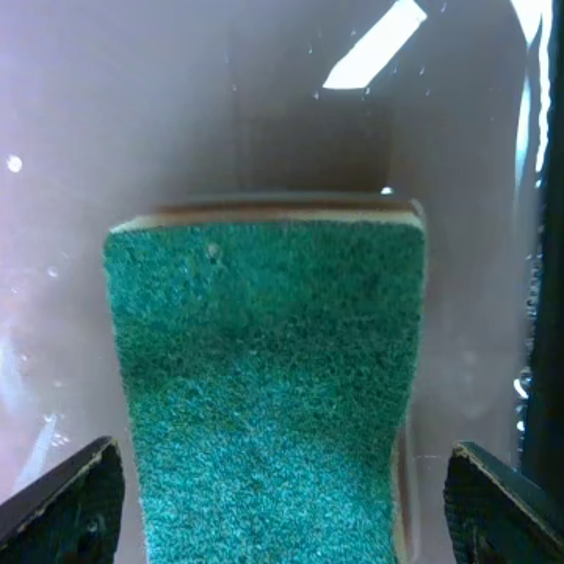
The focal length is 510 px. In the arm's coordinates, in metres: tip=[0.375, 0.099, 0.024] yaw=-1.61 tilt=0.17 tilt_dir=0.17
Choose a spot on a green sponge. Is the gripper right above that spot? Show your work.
Green sponge: pixel (267, 307)
Spot straight below the gripper: (280, 466)
Error right in the picture ≈ -0.002 m
Error up in the picture ≈ 0.032 m
Picture right, in the arm's axes = (cos(yaw), sin(yaw)) = (cos(-1.61), sin(-1.61)) = (-0.039, -0.999)
Picture up, in the arm's axes = (-sin(yaw), cos(yaw)) = (0.999, -0.039)
Move = error right × picture right + error up × picture up = -0.002 × (-0.039, -0.999) + 0.032 × (0.999, -0.039) = (0.032, 0.001) m
Goal = tip + move = (0.375, 0.099) + (0.032, 0.001) = (0.407, 0.100) m
Length of the move = √(0.032² + 0.001²) = 0.032 m
Lined up (within 0.02 m)? 0.032 ≥ 0.02, so no
